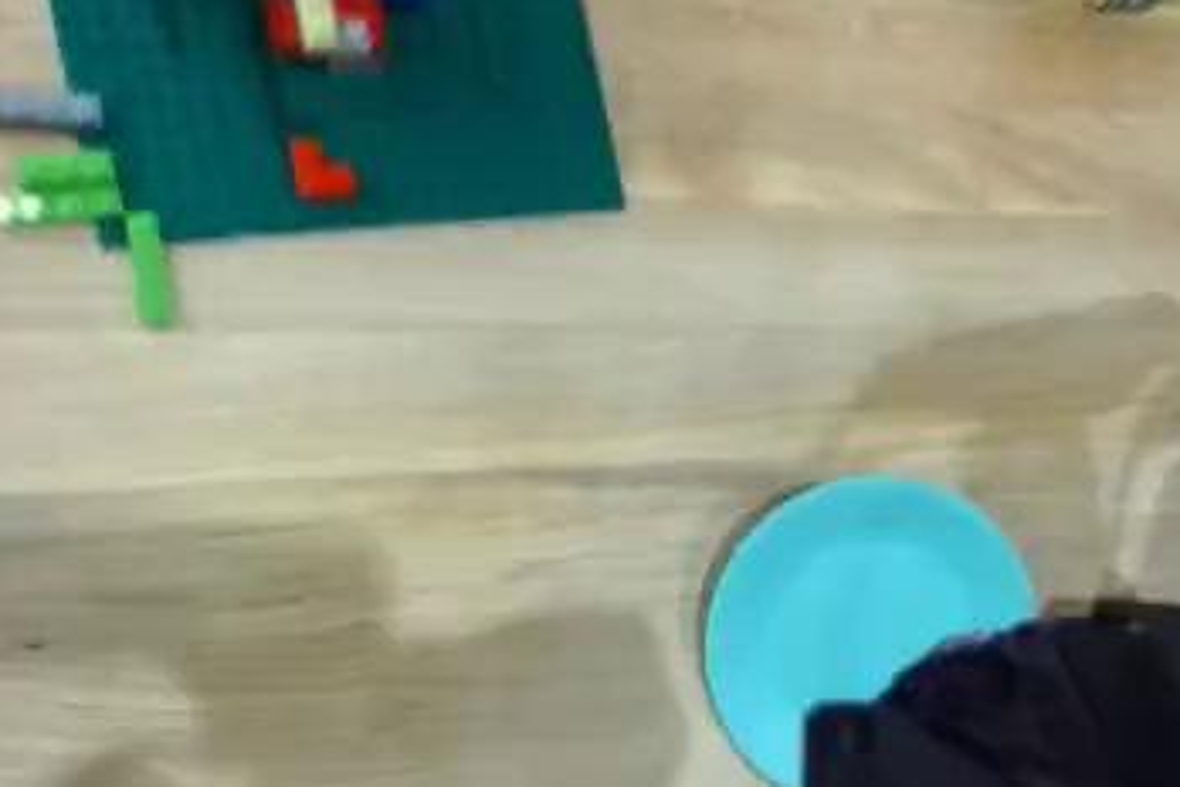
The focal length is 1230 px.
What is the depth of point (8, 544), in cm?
34.2
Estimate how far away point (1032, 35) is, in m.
0.502
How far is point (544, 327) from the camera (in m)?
0.409
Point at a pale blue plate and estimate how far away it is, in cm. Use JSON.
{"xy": [869, 571], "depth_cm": 44.2}
